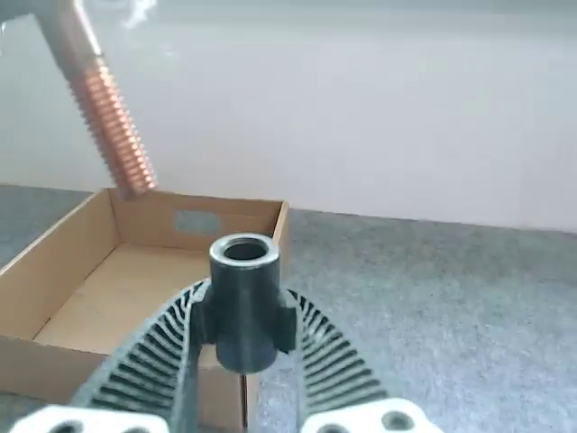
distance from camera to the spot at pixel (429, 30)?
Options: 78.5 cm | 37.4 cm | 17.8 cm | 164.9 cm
37.4 cm
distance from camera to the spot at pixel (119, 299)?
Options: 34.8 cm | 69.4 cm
34.8 cm
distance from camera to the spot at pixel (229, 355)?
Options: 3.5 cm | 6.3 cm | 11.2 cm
11.2 cm
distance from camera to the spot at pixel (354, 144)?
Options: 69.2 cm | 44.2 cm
44.2 cm
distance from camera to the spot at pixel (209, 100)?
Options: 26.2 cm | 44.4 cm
44.4 cm
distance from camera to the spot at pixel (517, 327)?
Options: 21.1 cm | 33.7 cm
33.7 cm
